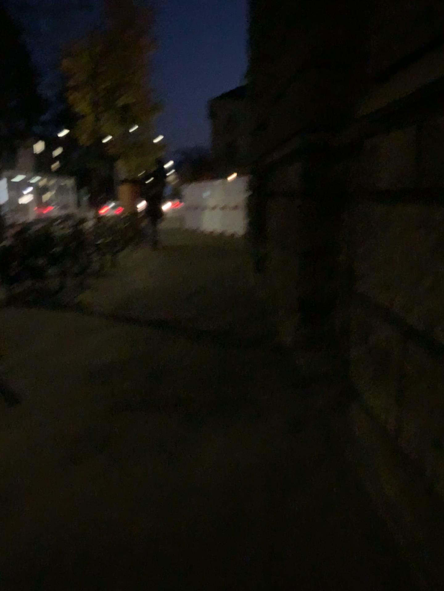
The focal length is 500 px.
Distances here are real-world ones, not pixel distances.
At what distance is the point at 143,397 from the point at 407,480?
186 centimetres

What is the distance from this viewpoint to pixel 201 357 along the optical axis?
4141 mm

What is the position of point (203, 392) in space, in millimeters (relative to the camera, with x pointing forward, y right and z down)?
(3424, -121, 716)

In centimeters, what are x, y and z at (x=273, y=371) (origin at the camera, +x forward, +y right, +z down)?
(375, 39, 63)

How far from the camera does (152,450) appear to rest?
104 inches

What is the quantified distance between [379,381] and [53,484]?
1.61 meters

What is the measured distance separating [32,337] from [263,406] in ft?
9.03

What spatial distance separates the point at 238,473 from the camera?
2420 millimetres

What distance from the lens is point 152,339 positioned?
185 inches

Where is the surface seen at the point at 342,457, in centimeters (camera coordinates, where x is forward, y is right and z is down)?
(252, 62, 86)

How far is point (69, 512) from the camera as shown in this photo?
84.4 inches

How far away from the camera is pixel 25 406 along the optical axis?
3248mm

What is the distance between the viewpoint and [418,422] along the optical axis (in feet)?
6.18

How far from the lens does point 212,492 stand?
2.27 metres

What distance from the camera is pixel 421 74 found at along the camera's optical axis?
185cm

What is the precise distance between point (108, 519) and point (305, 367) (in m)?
2.05

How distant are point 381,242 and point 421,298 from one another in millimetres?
460
